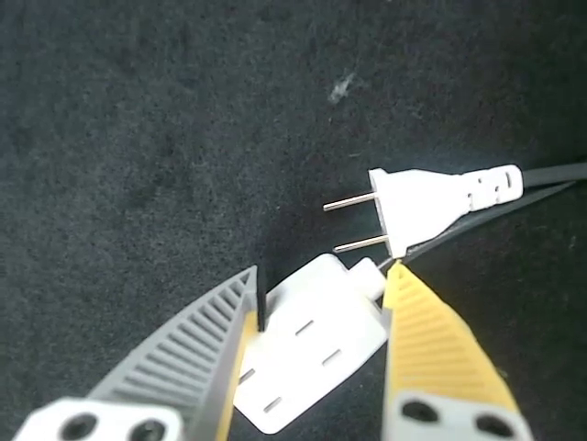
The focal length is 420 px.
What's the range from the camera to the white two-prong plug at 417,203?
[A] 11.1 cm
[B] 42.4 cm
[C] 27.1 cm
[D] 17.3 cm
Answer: A
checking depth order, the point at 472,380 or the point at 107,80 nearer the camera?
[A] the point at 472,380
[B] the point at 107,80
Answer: A
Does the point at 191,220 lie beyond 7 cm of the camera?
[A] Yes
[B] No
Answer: A
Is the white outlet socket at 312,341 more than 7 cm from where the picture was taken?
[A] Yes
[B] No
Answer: A
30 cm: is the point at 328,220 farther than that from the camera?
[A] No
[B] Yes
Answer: A
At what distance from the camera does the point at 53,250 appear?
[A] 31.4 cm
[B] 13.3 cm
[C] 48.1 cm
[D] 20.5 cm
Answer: B
